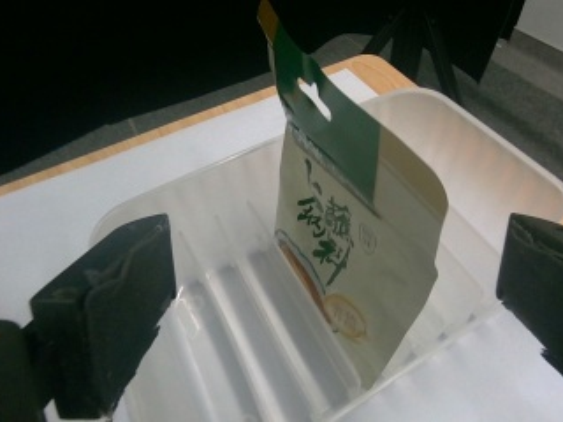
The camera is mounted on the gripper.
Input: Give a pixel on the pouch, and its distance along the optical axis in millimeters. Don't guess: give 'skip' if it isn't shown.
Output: <354, 238>, 166 mm
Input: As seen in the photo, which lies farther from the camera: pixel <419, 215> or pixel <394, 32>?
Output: pixel <394, 32>
